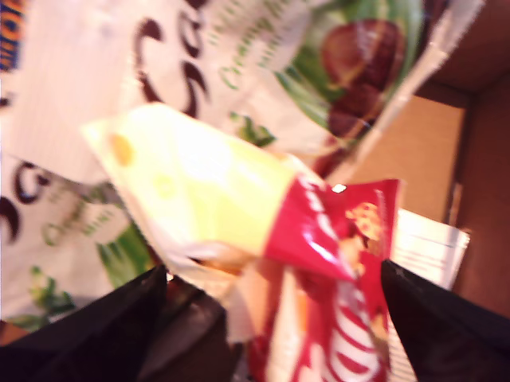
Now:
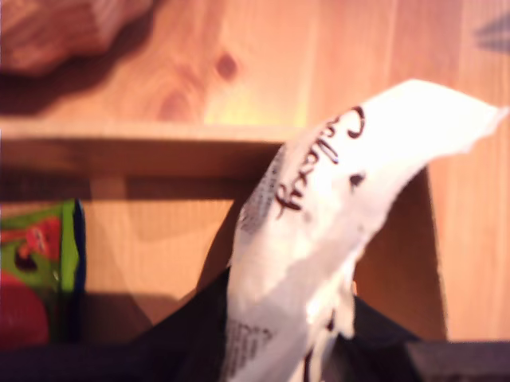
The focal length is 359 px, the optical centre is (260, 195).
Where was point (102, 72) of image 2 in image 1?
out of view
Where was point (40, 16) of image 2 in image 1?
out of view
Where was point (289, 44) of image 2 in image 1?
out of view
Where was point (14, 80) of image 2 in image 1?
out of view
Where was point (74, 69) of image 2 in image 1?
out of view
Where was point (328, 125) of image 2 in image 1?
out of view
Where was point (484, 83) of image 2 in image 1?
out of view
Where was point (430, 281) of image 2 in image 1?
out of view
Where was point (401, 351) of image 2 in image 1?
on the gripper
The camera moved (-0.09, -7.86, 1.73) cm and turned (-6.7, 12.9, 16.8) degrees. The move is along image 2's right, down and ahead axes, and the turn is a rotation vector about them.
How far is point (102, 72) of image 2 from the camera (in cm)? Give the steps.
In image 1: out of view, so can't triangulate
Depth ≈ 16.5 cm
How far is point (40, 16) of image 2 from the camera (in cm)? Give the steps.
In image 1: out of view, so can't triangulate
Depth ≈ 12.8 cm
